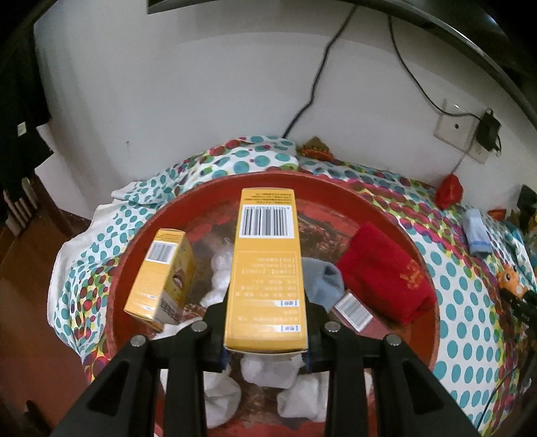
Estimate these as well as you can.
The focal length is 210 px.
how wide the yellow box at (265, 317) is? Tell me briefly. Just about 0.029 m.
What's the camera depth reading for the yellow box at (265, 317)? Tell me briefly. 0.071 m.
